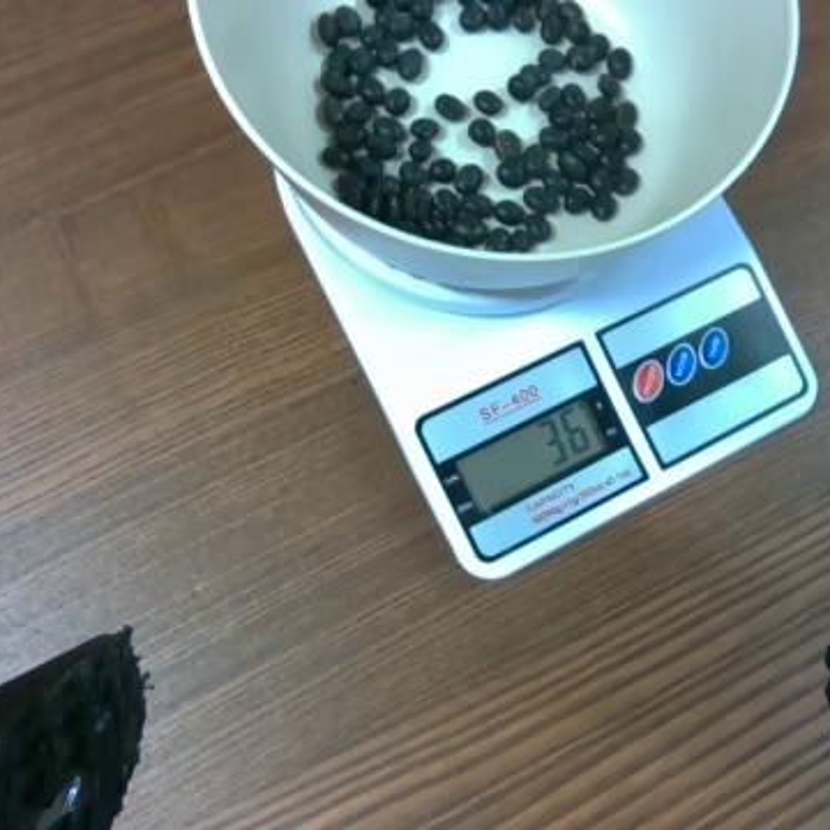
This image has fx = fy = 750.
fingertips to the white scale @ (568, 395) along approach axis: 171 mm.
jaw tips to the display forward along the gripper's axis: 162 mm.
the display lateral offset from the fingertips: 17 mm to the right.
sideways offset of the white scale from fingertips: 22 mm to the right.
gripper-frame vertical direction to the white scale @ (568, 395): Down.
